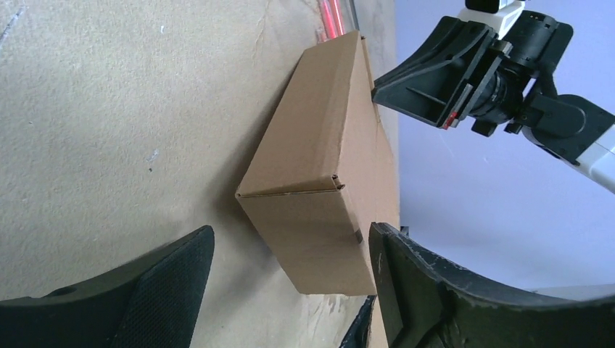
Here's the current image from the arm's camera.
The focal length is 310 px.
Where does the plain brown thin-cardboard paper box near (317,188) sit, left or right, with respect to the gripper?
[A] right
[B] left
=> A
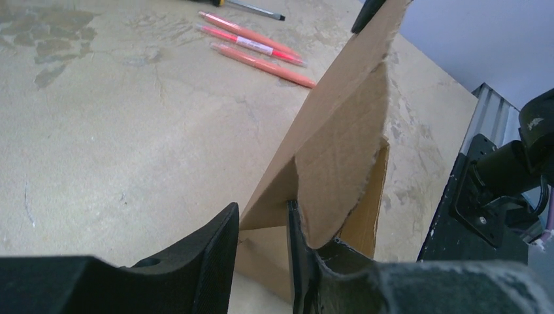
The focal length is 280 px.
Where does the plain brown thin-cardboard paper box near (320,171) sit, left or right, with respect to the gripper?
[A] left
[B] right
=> B
